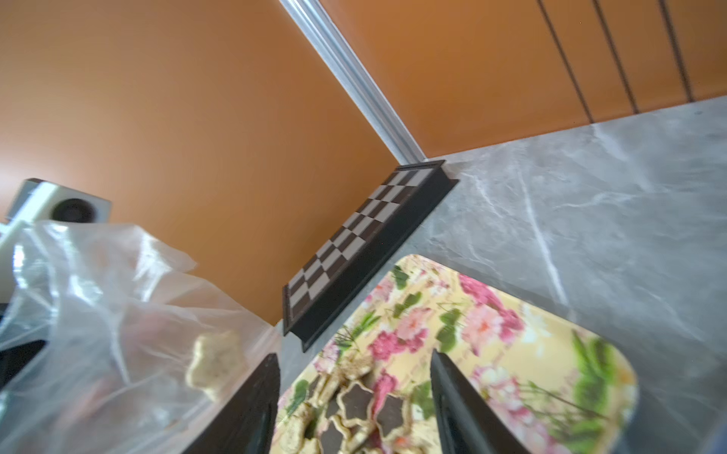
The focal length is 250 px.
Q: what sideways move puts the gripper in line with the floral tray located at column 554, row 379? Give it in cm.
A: 10.7 centimeters to the right
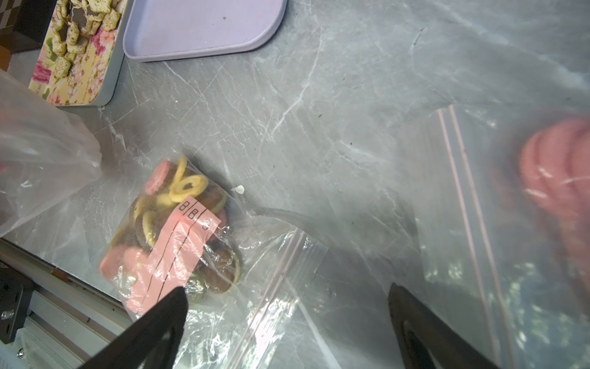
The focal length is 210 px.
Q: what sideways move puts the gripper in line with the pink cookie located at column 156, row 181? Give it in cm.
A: 11.4 centimeters to the left
